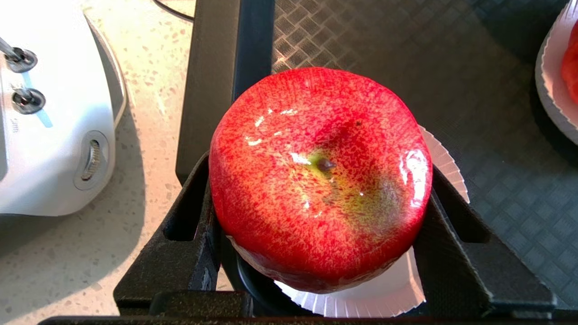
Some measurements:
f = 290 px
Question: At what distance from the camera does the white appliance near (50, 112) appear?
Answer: 4.9 in

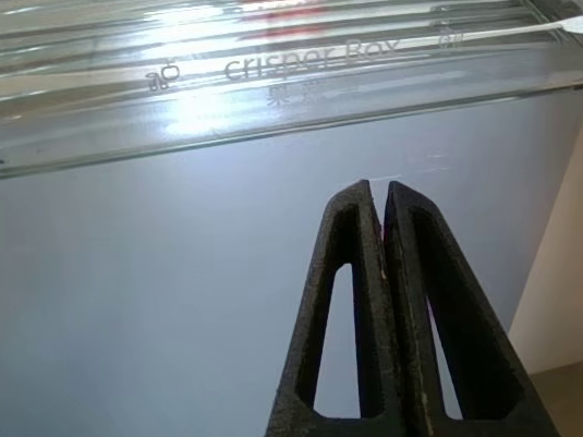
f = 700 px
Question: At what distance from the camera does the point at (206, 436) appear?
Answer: 33.4 in

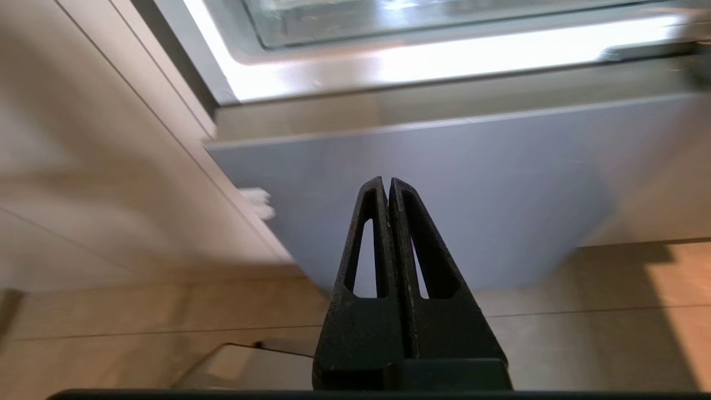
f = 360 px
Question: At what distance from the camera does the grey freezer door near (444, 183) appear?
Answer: 20.6 in

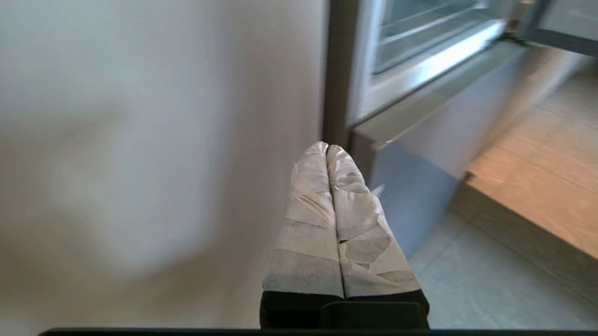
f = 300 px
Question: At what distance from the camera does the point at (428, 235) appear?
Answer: 48.0 in

